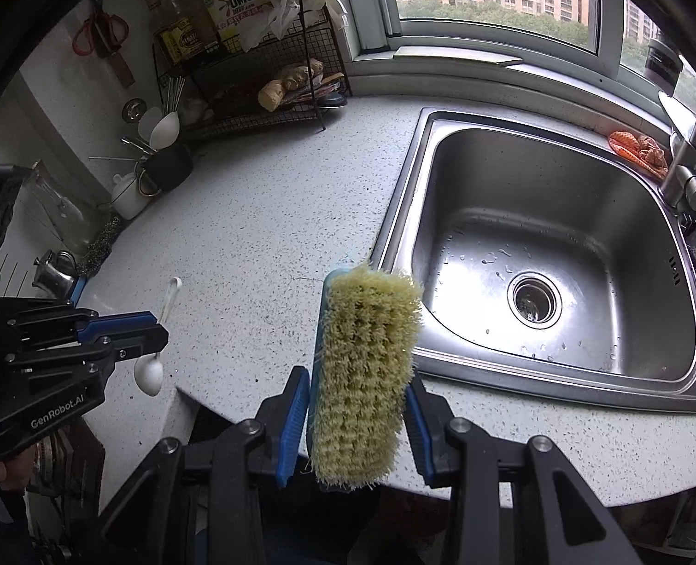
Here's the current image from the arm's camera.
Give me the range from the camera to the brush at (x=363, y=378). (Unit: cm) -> 9.7 cm
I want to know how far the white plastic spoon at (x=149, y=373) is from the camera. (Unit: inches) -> 5.6 in
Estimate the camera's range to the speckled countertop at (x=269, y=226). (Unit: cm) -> 32.0 cm
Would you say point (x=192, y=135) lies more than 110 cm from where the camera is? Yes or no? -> no
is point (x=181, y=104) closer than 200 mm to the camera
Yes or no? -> no
